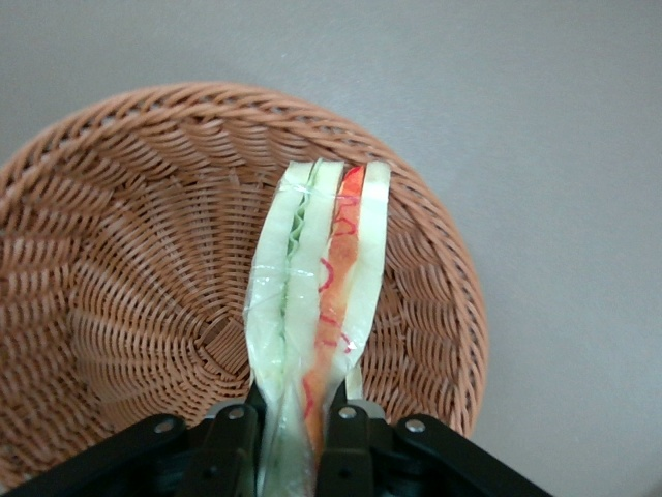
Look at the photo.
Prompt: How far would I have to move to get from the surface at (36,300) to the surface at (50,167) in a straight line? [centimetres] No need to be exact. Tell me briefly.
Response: Looks like 9 cm.

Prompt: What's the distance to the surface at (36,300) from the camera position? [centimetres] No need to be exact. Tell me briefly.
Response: I'd estimate 24 cm.

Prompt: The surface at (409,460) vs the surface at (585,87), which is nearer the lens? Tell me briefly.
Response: It's the surface at (409,460).

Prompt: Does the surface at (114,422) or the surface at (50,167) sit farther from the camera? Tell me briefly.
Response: It would be the surface at (114,422).

